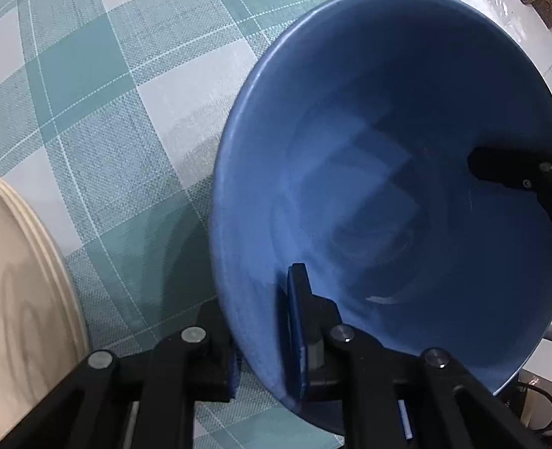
real distance the spot at (207, 244) to the spot at (187, 208): 24 millimeters
depth of the spot at (369, 225): 168 millimeters
true distance the spot at (369, 225) to the spot at (410, 163): 44 millimeters
the spot at (112, 341) depth from viewpoint: 168 millimeters
